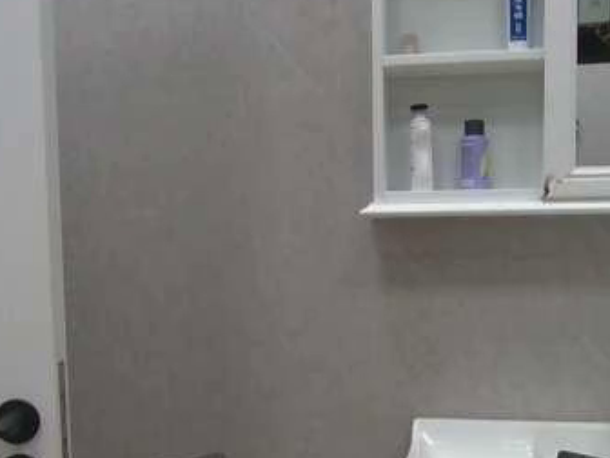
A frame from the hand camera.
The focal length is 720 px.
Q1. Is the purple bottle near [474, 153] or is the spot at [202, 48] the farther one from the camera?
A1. The spot at [202, 48].

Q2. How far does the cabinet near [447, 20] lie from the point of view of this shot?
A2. 128 cm.

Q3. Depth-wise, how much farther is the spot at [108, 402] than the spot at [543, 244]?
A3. 21 cm.

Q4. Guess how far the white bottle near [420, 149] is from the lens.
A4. 122 cm.

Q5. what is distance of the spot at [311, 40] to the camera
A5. 134 cm.

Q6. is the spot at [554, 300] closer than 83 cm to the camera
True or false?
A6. False.

